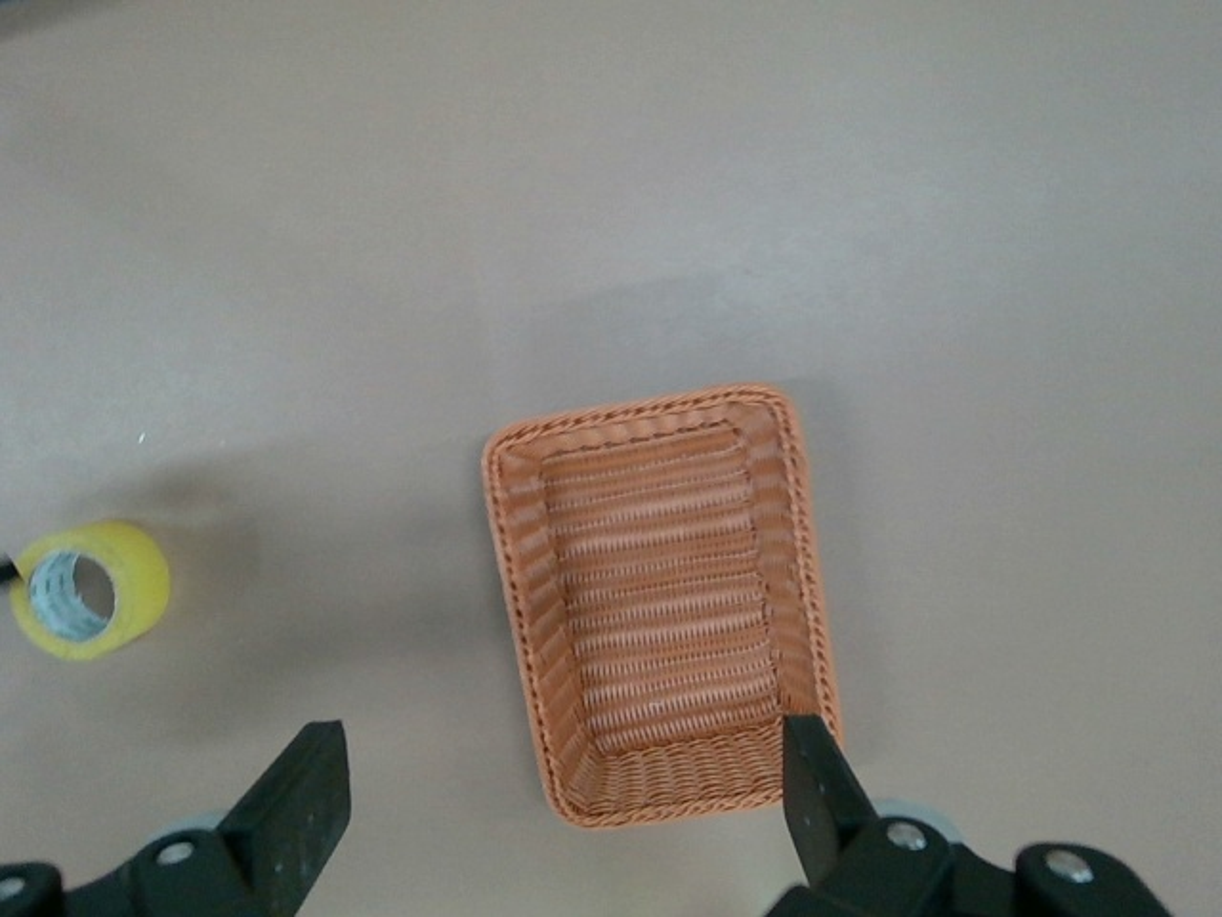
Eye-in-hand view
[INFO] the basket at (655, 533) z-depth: 623 mm
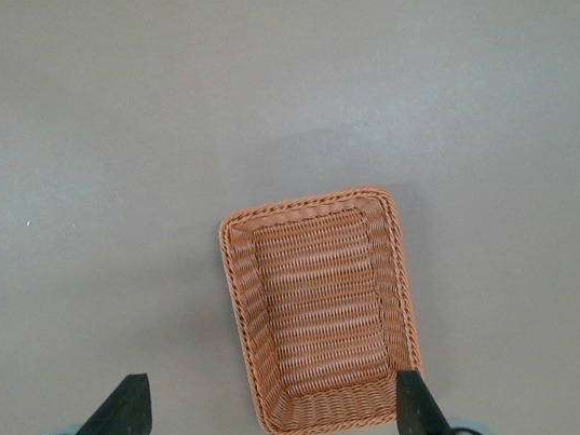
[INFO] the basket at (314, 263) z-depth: 626 mm
